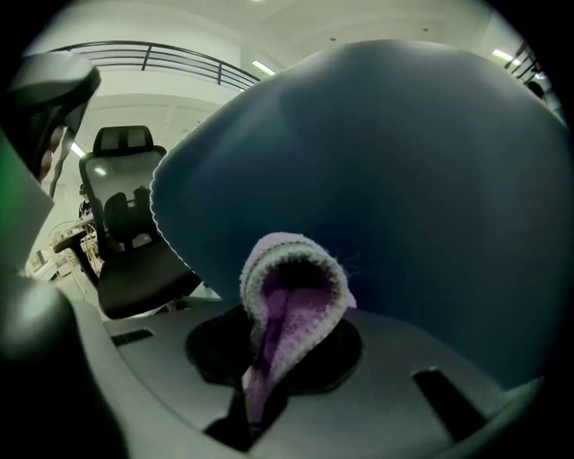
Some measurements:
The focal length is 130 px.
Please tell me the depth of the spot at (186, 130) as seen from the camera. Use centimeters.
It's 263.4 cm away.
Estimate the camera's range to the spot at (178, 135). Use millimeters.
Approximately 2755 mm.
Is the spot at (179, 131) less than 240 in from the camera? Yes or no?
yes
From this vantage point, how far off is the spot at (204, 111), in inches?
The depth is 84.4 in.
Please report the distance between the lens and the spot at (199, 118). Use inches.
It's about 92.4 in away.
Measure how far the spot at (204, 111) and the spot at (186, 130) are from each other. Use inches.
Approximately 38.1 in.
